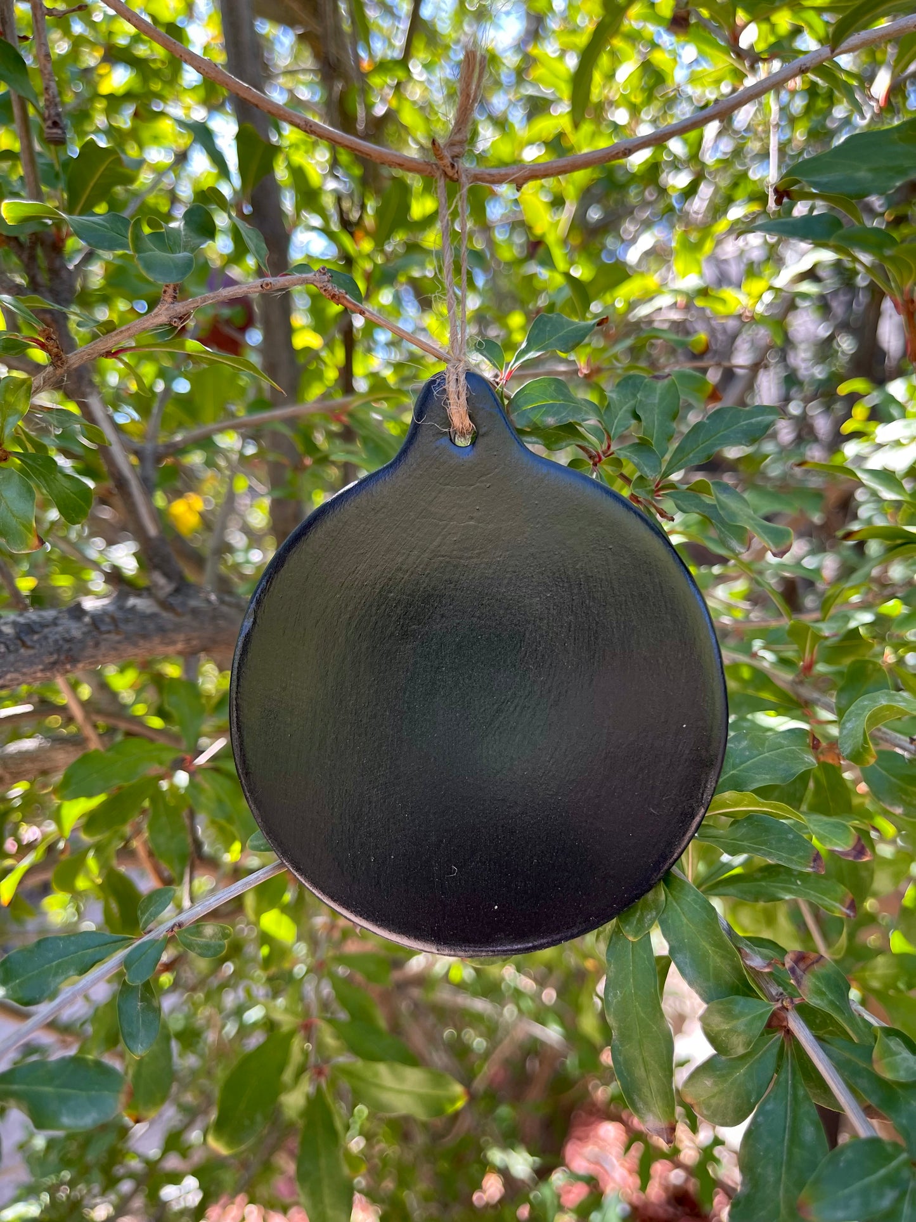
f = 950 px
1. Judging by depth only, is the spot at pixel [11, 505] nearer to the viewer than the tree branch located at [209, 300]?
no
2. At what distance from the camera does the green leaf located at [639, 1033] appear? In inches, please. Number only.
8.0
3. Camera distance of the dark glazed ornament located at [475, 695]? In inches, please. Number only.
7.4
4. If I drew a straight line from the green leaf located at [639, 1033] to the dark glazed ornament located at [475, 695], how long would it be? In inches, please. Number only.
3.3
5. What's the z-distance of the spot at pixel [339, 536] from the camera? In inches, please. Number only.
7.7
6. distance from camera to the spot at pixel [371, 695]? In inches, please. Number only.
7.5
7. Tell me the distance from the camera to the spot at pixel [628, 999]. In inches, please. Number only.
8.1
